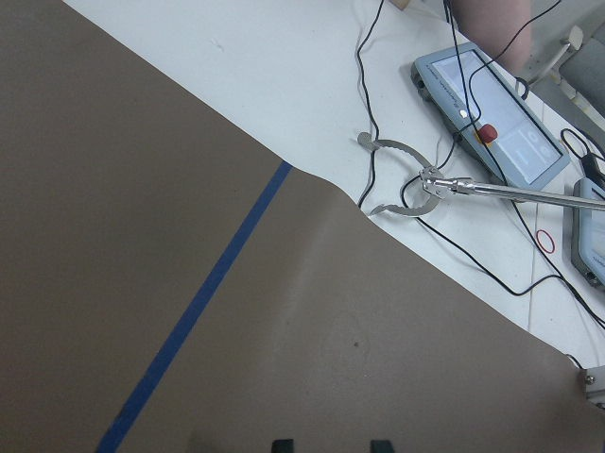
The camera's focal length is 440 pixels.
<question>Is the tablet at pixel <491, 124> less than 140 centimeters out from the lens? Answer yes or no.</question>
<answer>Yes.</answer>
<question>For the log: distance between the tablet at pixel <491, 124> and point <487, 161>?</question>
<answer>Just about 9.2 centimeters.</answer>
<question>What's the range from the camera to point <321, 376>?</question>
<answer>Roughly 31.8 centimeters.</answer>
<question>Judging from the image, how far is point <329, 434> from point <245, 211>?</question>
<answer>Approximately 17.5 centimeters.</answer>
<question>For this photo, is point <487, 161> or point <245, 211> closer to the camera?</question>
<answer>That would be point <245, 211>.</answer>
